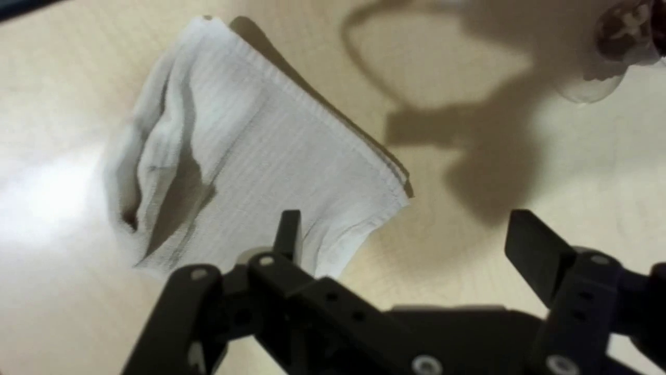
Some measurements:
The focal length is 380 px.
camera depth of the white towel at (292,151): 31.1 centimeters
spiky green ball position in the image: No spiky green ball visible
